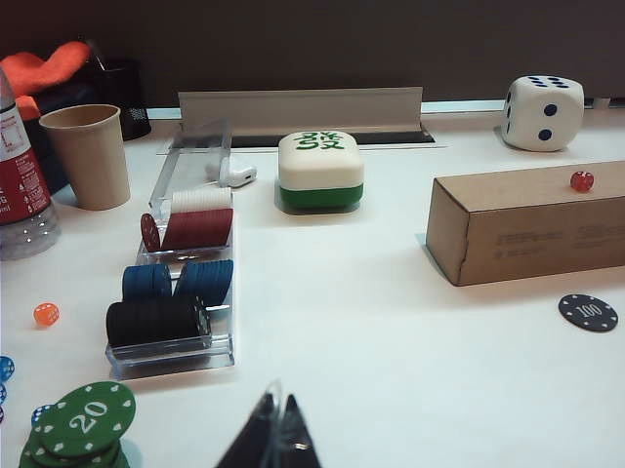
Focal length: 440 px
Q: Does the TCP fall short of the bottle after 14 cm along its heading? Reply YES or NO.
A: YES
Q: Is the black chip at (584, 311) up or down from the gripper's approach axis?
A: down
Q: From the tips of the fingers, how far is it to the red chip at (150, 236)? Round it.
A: 31 cm
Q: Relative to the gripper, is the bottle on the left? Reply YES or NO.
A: YES
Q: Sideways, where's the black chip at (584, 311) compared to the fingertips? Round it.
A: right by 20 cm
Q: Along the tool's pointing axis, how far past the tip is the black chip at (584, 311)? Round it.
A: 20 cm
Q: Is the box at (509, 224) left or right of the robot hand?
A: right
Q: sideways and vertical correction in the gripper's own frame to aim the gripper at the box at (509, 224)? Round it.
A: right by 15 cm / down by 7 cm
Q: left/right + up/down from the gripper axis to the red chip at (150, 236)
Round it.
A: left by 14 cm / down by 10 cm
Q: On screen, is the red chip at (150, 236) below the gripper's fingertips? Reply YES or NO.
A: NO
